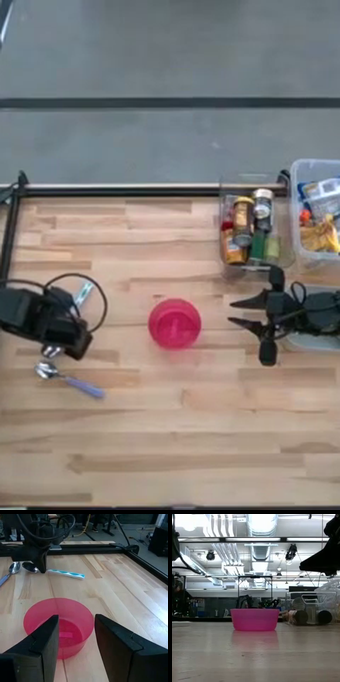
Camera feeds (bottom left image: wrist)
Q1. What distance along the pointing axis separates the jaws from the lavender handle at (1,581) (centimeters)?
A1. 30.9 centimeters

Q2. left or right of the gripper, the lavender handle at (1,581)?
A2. left

